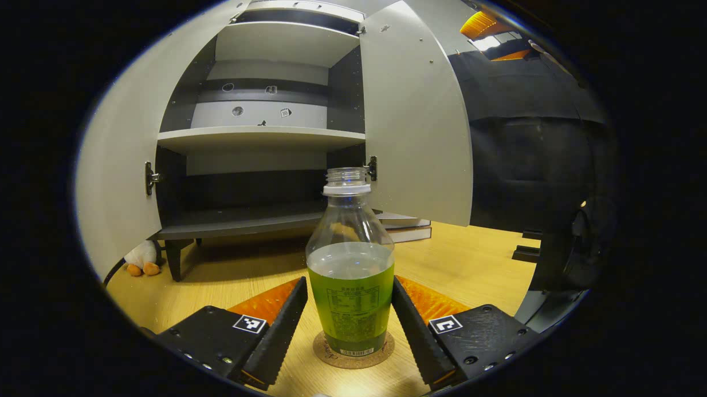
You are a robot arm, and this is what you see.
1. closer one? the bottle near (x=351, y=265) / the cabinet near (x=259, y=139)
The bottle.
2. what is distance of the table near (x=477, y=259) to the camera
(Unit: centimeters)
35.1 centimeters.
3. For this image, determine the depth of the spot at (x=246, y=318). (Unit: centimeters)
6.5 centimeters.
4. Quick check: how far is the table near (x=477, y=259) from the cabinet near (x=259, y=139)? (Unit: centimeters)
58.2 centimeters.
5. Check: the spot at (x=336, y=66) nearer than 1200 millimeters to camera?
Yes.
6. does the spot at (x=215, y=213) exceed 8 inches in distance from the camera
Yes.
